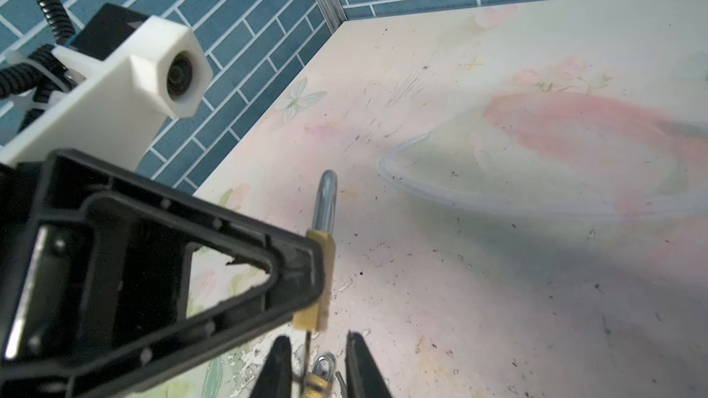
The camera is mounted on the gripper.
If I want the fingers aimed exactly at the brass padlock, how do I shift them without going forward? I need it in mm. Digits only. Count right and up as positive. -> [7, -165]
Tell me the distance from the viewpoint to the brass padlock. I need it in mm. Digits only. -> 251
